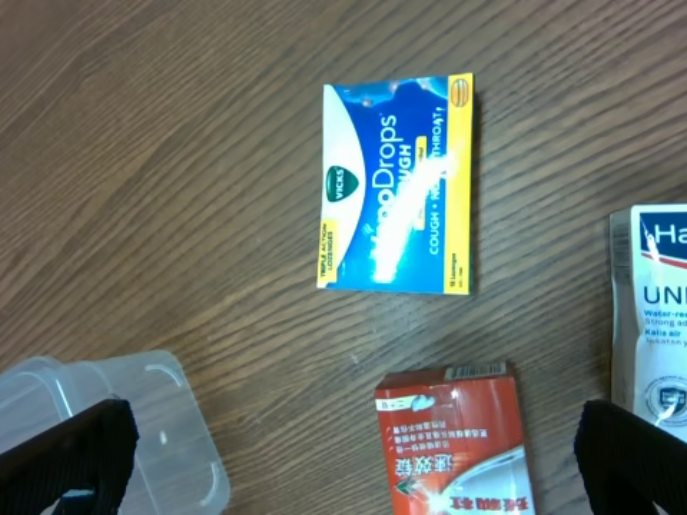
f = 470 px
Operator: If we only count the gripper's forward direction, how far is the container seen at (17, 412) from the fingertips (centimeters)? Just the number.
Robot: 20.2
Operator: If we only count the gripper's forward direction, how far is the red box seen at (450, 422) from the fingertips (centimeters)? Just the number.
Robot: 10.1
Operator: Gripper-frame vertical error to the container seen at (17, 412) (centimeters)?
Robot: down by 18.9
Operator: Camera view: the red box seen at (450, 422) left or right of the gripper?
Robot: right
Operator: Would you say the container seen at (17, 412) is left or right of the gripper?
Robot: left
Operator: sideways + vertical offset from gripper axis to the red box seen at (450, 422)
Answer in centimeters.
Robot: right by 4.9, down by 9.8
